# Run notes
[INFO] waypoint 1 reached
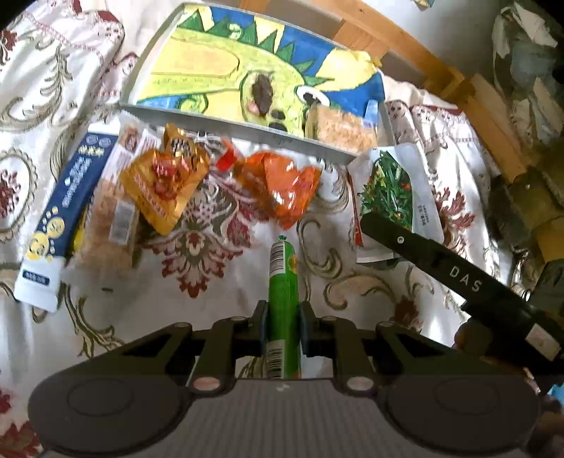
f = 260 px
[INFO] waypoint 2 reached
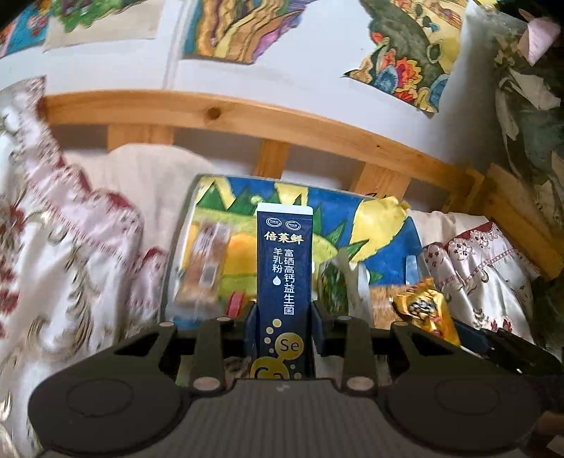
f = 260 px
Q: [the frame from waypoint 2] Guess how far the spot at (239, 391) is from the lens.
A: I'd say 5.6 cm.
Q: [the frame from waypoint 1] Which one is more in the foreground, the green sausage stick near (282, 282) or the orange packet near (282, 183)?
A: The green sausage stick, it seems.
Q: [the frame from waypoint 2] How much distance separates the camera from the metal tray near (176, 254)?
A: 30.1 cm, roughly.
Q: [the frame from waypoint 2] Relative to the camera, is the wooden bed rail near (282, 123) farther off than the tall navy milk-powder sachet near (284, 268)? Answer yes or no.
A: yes
